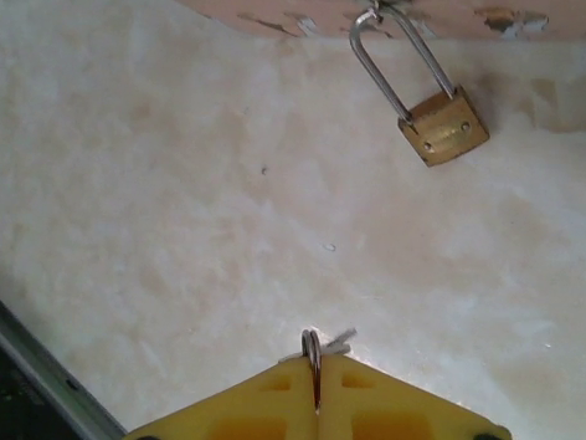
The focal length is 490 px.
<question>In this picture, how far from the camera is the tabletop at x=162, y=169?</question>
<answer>Approx. 0.311 meters.</answer>
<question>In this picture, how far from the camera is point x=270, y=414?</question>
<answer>Approx. 0.072 meters.</answer>
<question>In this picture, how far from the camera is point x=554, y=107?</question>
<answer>Approx. 0.193 meters.</answer>
